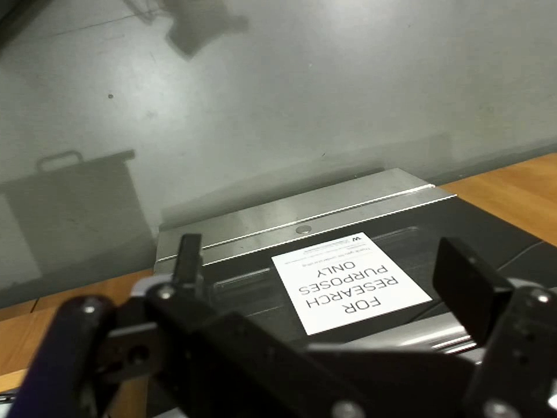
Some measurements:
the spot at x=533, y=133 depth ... 147.8 cm
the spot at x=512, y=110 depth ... 143.0 cm
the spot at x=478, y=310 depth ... 13.8 cm
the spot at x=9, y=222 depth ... 117.5 cm
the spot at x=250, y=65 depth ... 119.8 cm
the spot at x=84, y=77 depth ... 110.1 cm
